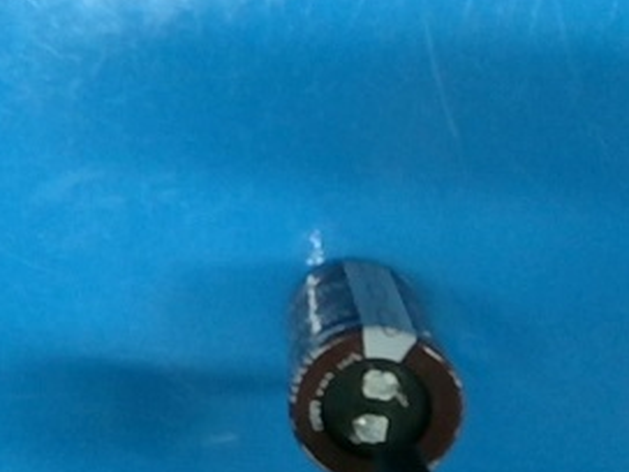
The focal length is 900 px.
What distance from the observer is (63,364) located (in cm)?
20.3

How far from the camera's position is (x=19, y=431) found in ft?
0.677

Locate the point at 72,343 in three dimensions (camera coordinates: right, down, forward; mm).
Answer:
(-55, 24, 201)

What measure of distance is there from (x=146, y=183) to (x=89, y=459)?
6.7 cm

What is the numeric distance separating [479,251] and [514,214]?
0.011 m

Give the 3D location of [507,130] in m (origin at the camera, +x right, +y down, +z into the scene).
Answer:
(0.040, -0.022, 0.193)

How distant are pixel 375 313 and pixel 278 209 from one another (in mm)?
37

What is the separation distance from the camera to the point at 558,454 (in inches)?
8.36

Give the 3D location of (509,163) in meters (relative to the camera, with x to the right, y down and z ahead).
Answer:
(0.041, -0.016, 0.195)

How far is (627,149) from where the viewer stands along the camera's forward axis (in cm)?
19.5

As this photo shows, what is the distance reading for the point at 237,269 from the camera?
0.199 metres

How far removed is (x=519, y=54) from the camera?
0.621 feet

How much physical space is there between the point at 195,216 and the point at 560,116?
0.080 metres

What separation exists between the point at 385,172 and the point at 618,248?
0.052 m

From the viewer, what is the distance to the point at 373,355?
0.537ft

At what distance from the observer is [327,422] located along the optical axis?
6.60 inches

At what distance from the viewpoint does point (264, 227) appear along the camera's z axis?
19.6 centimetres

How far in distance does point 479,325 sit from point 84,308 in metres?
0.088
